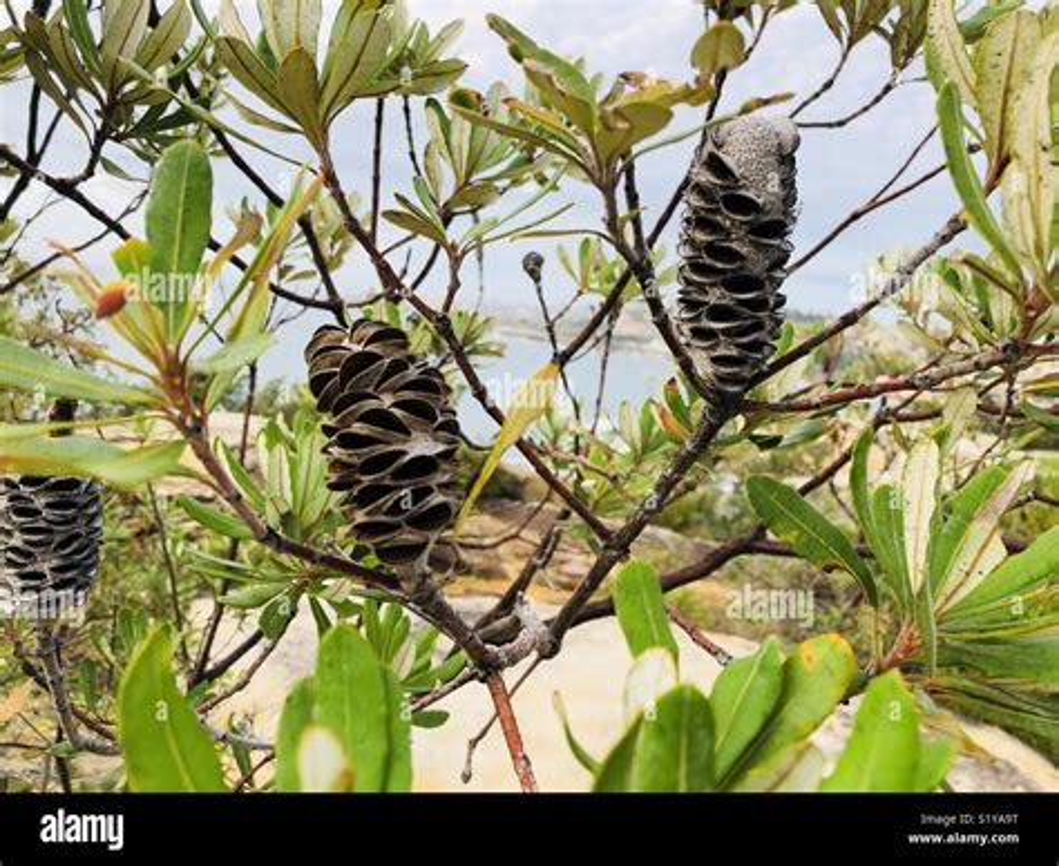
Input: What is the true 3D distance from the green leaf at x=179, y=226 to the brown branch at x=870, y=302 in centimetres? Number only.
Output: 27.4
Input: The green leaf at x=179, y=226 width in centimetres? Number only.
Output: 2.2
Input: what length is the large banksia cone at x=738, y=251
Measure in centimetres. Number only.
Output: 12.4
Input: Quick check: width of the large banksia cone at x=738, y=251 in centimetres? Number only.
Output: 4.7
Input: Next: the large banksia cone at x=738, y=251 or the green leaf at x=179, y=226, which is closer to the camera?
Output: green leaf
